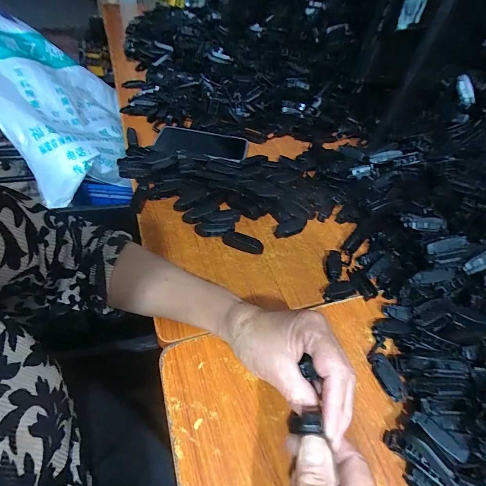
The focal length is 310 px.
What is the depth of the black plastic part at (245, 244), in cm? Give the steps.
Opposite edges: (222, 236), (263, 250)
Physical size across the view ≈ 6.0 cm
Size in the image = √((263 − 222)² + (250 − 236)²) = 43 px
Depth = focal length × physical size ÷ size in the image = 310 × 6.0 ÷ 43 = 43.3 cm
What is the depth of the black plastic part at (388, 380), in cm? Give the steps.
Opposite edges: (373, 354), (403, 400)
Physical size across the view ≈ 5.9 cm
Size in the image = √((403 − 373)² + (400 − 354)²) = 55 px
Depth = focal length × physical size ÷ size in the image = 310 × 5.9 ÷ 55 = 33.3 cm
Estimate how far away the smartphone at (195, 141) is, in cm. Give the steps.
Opposite edges: (157, 137), (246, 149)
Physical size across the view ≈ 16.4 cm
Size in the image = √((246 − 157)² + (149 − 137)²) = 90 px
Depth = focal length × physical size ÷ size in the image = 310 × 16.4 ÷ 90 = 56.5 cm
